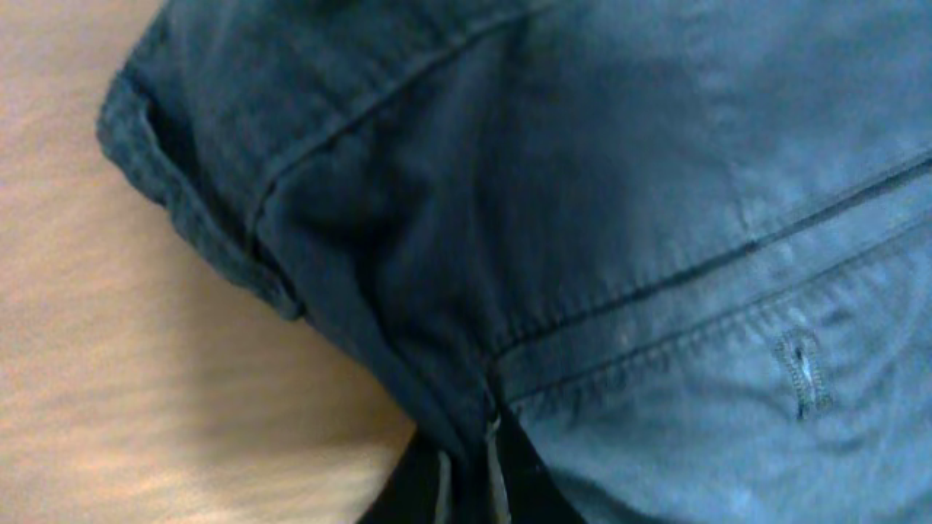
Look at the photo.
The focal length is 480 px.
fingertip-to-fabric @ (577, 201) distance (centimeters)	6
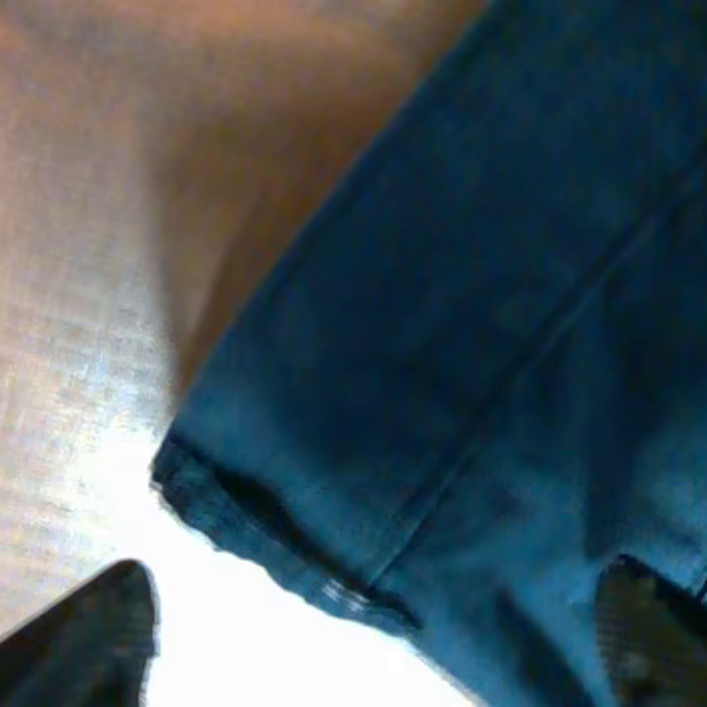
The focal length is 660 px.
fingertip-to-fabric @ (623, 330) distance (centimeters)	6
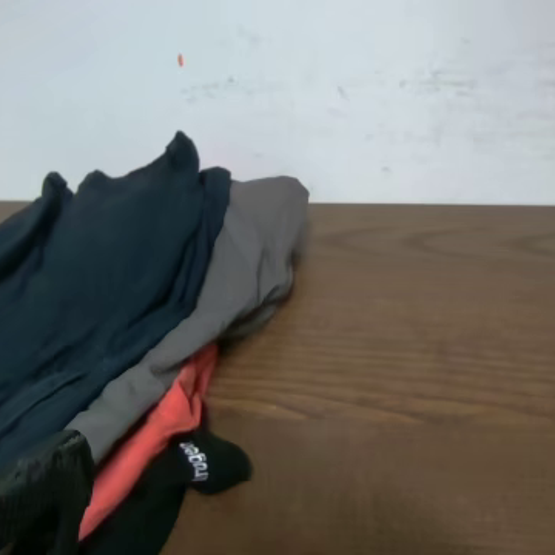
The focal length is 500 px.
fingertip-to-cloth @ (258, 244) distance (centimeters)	35
